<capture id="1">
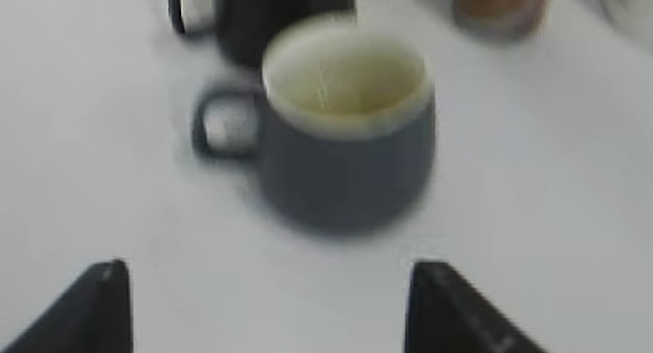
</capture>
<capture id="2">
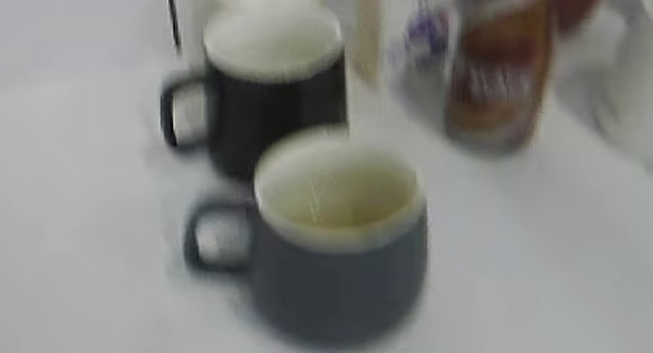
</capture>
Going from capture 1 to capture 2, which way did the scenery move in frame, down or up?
down
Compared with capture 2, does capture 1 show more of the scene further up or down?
down
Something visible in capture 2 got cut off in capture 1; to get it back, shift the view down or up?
up
